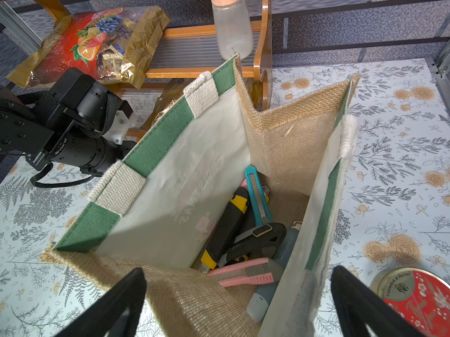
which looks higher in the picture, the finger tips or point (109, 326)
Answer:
the finger tips
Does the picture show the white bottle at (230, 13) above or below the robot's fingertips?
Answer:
above
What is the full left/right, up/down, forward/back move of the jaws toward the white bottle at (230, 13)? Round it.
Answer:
left 1 cm, up 16 cm, forward 30 cm
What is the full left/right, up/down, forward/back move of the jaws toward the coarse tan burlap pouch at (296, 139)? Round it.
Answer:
right 7 cm, up 2 cm, forward 15 cm
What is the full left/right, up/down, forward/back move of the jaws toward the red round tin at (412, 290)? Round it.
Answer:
right 23 cm, down 16 cm, forward 10 cm
